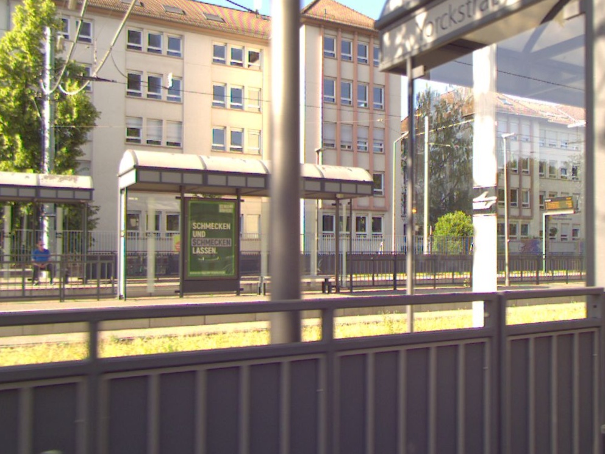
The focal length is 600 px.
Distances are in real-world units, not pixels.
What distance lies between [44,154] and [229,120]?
60.2 ft

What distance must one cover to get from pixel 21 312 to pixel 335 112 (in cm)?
3686

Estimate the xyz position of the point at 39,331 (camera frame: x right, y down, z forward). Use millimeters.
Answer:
(-4238, 1630, 10015)

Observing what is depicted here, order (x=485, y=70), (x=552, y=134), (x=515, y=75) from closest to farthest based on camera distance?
(x=485, y=70) → (x=515, y=75) → (x=552, y=134)

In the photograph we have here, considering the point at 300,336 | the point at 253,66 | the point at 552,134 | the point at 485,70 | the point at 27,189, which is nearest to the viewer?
the point at 253,66

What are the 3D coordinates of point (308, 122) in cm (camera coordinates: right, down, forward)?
(48, -732, 4407)

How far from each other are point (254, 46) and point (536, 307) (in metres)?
13.0

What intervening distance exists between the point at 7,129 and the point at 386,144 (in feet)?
87.9

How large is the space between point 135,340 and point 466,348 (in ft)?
16.3

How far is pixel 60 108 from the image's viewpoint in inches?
1292

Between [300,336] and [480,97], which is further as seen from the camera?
[300,336]

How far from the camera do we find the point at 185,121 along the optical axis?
45.9 meters

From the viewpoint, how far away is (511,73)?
15.9 feet

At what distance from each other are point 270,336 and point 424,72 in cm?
613

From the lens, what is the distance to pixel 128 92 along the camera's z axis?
4431 centimetres

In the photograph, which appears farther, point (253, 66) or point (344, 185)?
point (344, 185)

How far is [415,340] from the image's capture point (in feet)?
29.9

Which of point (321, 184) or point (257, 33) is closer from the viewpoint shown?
point (257, 33)

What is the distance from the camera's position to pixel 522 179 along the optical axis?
5997cm

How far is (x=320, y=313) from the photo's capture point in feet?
40.8

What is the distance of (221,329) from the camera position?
10544mm

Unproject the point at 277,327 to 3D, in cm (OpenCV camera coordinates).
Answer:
(-44, 172, 1069)

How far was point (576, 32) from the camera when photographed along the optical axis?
8.23 ft
